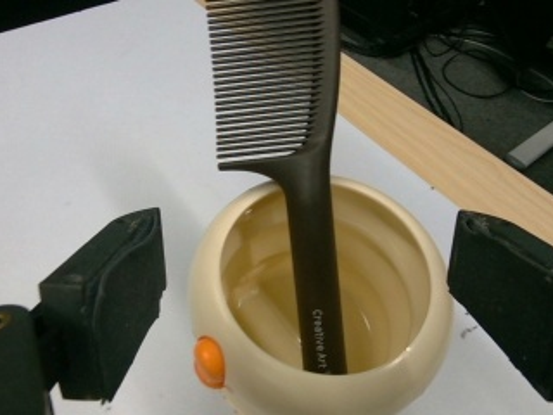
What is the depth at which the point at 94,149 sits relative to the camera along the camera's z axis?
0.986ft

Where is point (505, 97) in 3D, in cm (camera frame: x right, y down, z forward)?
(86.0, -41.3, 140.3)

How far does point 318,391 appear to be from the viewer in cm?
11.7

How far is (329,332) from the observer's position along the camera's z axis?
126 mm

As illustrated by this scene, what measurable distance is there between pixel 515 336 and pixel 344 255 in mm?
113

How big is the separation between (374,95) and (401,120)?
0.042 metres

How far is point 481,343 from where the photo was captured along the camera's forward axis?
0.222m

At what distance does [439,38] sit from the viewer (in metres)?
1.619

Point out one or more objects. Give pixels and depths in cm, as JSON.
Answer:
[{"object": "small orange button", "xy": [208, 360], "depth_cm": 12.5}, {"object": "handle", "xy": [315, 267], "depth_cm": 12.7}]

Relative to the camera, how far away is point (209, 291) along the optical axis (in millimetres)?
132

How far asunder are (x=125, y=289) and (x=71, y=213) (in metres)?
0.228

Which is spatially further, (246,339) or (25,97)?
(25,97)

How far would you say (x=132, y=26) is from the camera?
1.329 feet

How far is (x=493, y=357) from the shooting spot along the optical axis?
218 millimetres

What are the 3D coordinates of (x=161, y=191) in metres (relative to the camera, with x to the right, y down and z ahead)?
(-0.086, -0.012, 0.279)

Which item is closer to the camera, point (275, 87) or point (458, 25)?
point (275, 87)

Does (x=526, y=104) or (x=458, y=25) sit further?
(x=458, y=25)

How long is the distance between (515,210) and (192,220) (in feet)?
0.853
